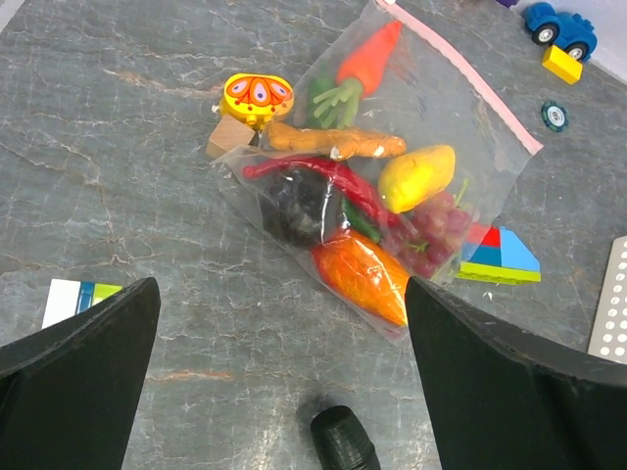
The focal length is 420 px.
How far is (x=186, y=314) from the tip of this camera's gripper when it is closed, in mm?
218

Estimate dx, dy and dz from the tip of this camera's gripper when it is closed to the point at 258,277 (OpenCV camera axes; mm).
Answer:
(-37, 18, 219)

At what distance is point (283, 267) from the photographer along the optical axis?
37.8 cm

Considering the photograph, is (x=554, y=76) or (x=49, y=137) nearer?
(x=49, y=137)

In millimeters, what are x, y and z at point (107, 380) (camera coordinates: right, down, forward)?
(-51, 36, 102)

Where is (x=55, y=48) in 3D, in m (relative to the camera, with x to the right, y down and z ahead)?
(-0.221, -0.160, 0.347)

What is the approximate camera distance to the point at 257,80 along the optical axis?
37.7 cm

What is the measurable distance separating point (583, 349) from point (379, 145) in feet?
1.088

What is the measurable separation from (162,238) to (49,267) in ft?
0.285

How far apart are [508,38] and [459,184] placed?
22.3 cm

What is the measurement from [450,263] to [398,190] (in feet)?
0.266

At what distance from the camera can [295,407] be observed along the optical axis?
1.165ft

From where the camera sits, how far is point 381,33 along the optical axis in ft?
1.494

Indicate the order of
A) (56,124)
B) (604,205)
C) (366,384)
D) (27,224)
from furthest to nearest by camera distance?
(604,205) > (366,384) > (56,124) > (27,224)

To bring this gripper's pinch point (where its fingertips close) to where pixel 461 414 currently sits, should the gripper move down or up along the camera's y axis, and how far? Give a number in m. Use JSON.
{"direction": "down", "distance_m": 0.025}

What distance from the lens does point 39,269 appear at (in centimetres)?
30.9

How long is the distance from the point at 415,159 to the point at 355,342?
0.170 meters

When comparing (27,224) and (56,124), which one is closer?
(27,224)

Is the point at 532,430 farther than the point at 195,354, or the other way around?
the point at 195,354

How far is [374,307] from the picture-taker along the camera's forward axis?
13.04 inches

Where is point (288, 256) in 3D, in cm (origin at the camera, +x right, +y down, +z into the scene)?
(-2.3, 1.9, 38.2)

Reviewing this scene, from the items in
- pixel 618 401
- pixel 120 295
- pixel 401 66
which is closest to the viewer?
pixel 618 401

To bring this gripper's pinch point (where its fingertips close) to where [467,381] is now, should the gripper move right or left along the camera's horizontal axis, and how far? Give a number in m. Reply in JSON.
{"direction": "right", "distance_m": 0.047}

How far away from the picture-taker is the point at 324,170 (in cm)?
32.9

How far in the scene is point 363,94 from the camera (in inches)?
15.74

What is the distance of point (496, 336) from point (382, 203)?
26.5cm

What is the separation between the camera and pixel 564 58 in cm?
54.9
